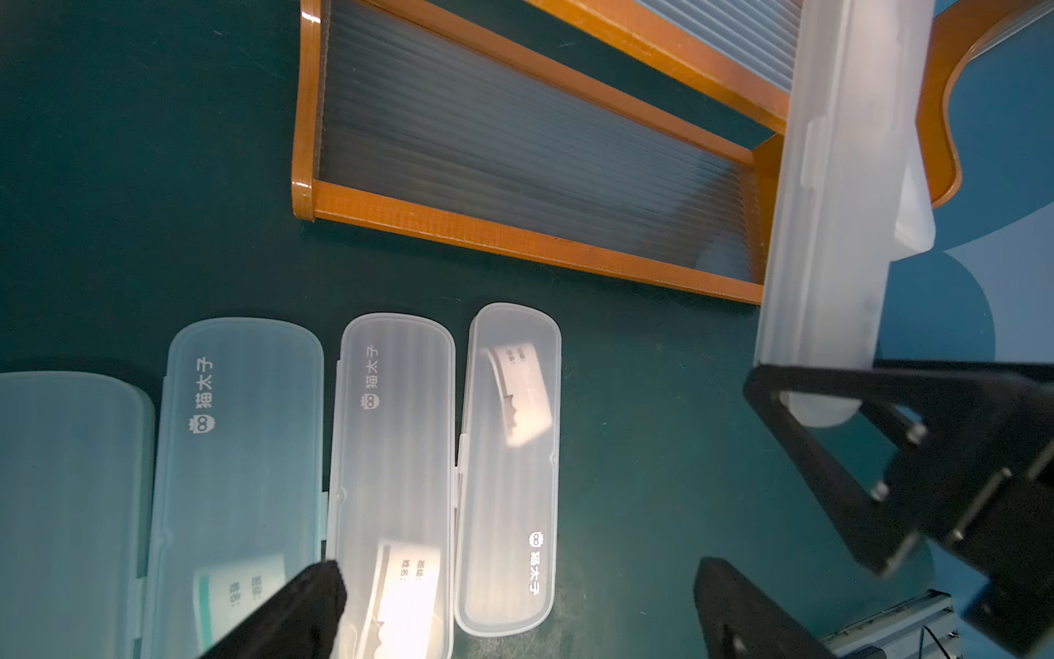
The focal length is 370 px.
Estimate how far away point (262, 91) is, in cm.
24.4
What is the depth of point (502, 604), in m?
0.244
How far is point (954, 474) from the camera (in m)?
0.105
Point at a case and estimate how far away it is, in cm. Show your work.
Pixel: (510, 419)
Endpoints: (457, 468), (557, 471)
Span in pixels = sqrt((557 - 457)**2 + (471 - 468)**2) = 100 px
Real span ~ 7.4 cm
Depth = focal length * real span / span in pixels = 370 * 7.4 / 100 = 27.4 cm
